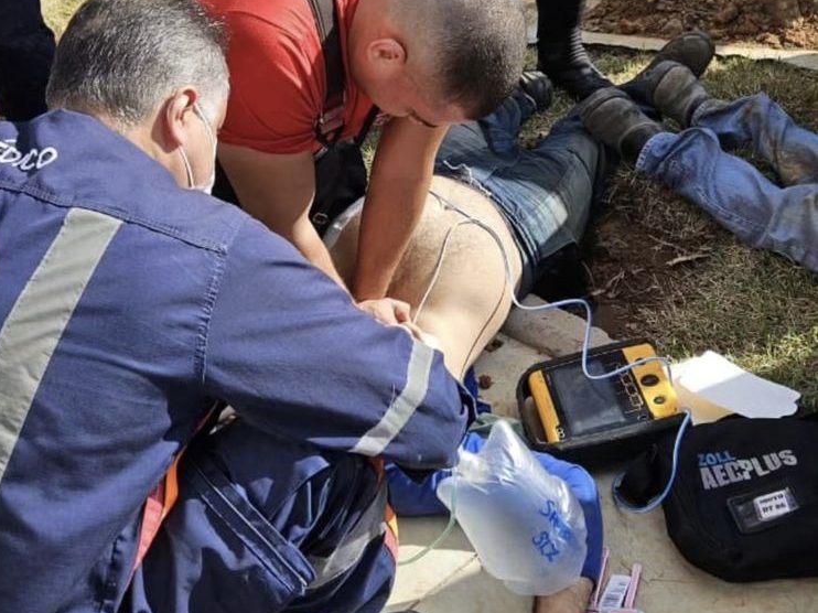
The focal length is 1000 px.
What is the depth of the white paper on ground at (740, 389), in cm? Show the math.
Endpoints: (680, 402), (799, 393)
Real span ~ 28.0 cm
Span in pixels = sqrt((799 - 680)**2 + (402 - 393)**2) = 119 px
Depth = focal length * real span / span in pixels = 1000 * 28.0 / 119 = 235.3 cm
